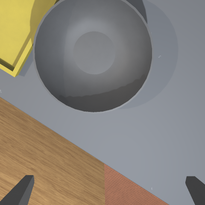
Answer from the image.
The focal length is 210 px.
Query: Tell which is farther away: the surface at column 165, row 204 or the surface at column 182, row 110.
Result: surface at column 165, row 204
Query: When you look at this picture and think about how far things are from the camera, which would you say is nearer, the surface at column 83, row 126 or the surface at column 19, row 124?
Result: surface at column 83, row 126
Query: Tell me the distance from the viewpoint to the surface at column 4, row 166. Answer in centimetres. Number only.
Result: 68.9
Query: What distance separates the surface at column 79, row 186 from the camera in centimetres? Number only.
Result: 85.5
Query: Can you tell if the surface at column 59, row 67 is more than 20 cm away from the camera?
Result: yes
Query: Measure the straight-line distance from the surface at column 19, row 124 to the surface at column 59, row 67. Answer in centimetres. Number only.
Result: 64.0
